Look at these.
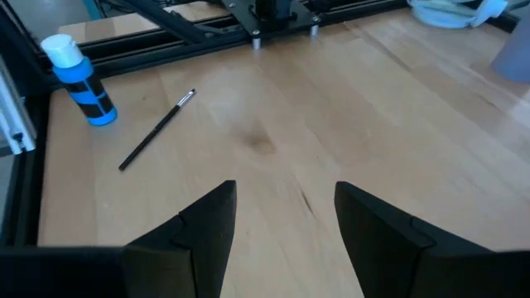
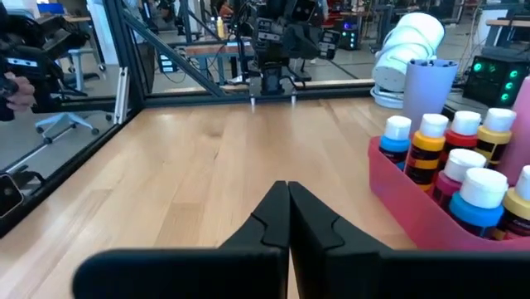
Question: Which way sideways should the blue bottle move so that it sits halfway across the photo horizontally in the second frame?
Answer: left

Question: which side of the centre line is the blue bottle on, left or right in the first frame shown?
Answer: left

